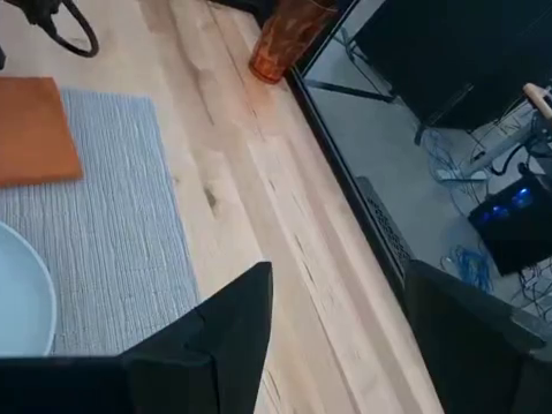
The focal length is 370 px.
Operator: how far do the fingers have to go forward to get to the grey placemat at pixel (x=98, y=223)
Robot: approx. 9 inches
Operator: To center the gripper on the grey placemat, go left or right?
Robot: left
